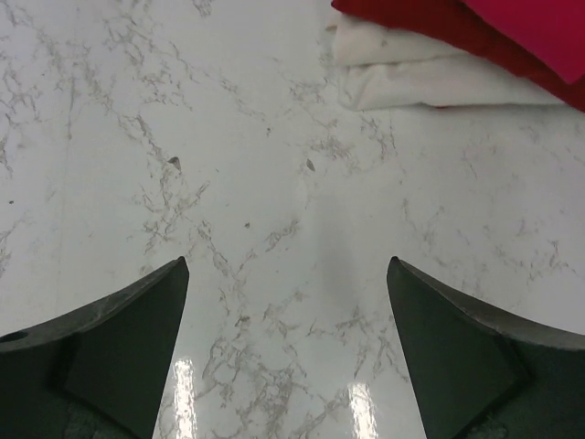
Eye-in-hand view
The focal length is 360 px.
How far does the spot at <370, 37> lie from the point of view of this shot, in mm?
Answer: 303
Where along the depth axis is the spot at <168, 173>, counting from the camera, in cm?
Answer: 34.1
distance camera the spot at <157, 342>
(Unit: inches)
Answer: 4.6
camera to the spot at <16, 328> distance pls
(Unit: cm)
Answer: 30.3
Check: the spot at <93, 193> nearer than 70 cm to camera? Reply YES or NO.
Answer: YES
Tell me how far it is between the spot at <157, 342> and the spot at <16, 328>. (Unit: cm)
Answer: 27.2
